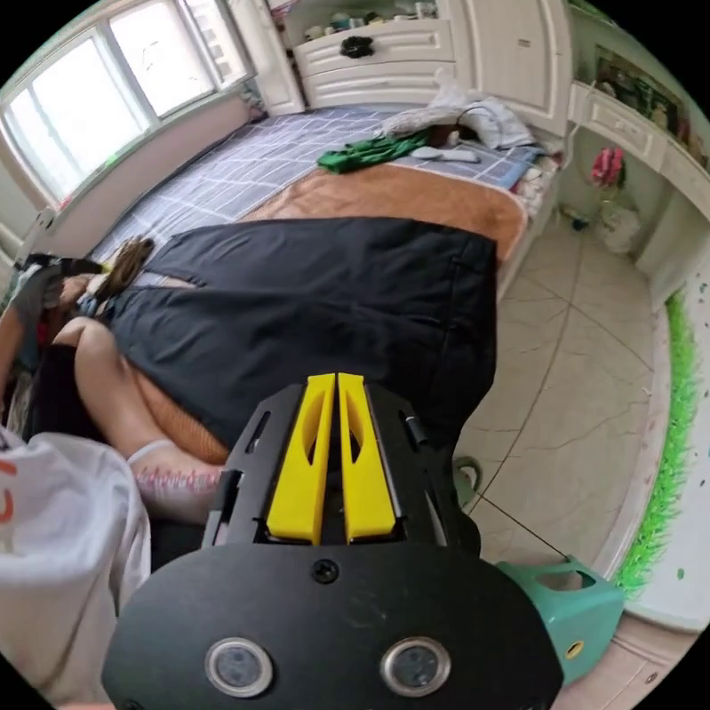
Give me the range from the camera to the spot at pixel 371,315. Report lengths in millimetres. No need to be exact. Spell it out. Five hundred five millimetres.
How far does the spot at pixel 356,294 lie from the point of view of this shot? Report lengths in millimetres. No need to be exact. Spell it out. Five hundred fifty-five millimetres.
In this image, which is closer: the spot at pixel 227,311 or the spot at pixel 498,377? The spot at pixel 227,311.
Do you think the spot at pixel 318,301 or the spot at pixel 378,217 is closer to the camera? The spot at pixel 318,301.
